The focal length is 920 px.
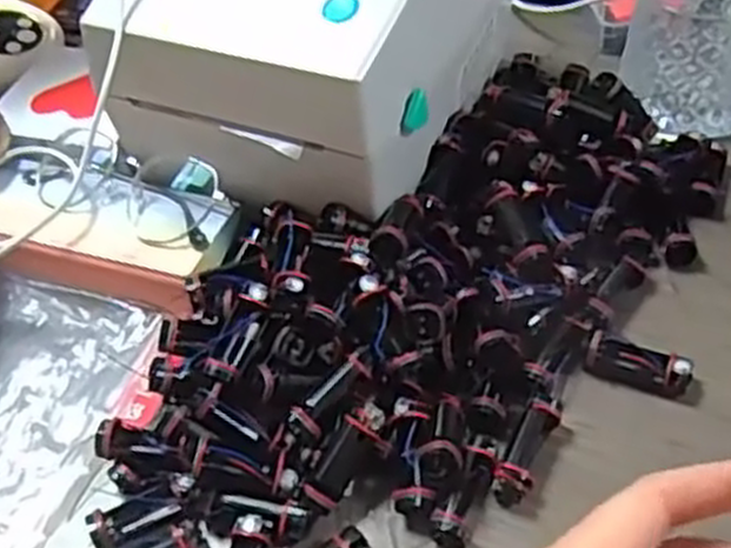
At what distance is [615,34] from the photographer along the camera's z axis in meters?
0.601

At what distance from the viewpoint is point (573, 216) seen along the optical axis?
0.480 meters

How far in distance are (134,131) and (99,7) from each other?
0.262 feet

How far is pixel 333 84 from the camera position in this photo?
1.357 ft

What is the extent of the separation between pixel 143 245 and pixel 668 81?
0.313m

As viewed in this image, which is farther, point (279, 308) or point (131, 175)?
point (131, 175)

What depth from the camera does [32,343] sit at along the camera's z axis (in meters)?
0.487

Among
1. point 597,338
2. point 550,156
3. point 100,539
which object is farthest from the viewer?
point 550,156

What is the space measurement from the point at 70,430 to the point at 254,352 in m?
0.103

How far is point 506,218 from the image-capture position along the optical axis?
1.544 feet

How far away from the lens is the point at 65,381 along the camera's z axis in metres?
0.467

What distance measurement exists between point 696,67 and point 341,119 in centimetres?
22.9

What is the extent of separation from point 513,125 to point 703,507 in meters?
0.280

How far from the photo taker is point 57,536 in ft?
1.354

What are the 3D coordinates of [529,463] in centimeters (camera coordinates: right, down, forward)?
(7.0, 8.2, 40.5)

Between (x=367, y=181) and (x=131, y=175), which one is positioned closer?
(x=367, y=181)

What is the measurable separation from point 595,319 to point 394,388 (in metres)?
0.104

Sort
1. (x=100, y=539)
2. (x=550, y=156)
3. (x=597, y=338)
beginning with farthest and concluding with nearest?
(x=550, y=156) > (x=597, y=338) > (x=100, y=539)

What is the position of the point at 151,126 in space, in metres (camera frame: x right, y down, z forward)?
(-0.120, -0.083, 0.510)

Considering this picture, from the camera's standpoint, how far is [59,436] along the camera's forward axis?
17.55 inches

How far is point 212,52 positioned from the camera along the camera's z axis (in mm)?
433

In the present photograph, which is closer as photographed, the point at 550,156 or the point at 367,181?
the point at 367,181

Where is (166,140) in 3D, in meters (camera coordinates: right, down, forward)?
(-0.111, -0.075, 0.509)
